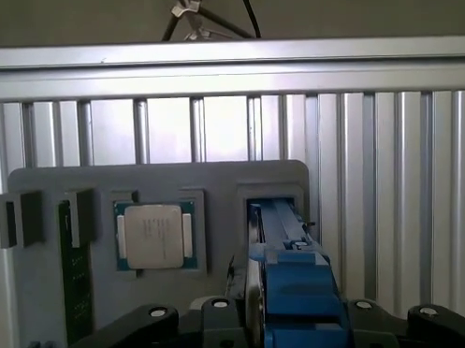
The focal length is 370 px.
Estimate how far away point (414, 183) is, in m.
0.258
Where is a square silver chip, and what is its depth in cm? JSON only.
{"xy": [153, 243], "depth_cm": 23.9}
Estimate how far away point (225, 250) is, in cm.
25.0
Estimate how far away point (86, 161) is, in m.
0.259
